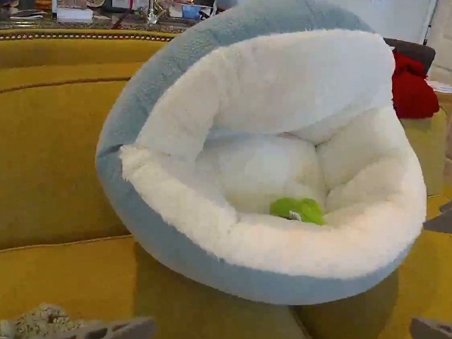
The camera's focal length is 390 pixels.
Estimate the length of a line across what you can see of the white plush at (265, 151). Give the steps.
Actual size: about 24.1 cm
Edge pixels: (239, 42), (296, 275)
Size in pixels = sqrt((296 - 239)^2 + (275 - 42)^2) = 240 px
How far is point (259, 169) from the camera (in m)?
0.596
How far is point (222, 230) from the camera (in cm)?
37.8
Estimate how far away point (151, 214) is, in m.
0.363
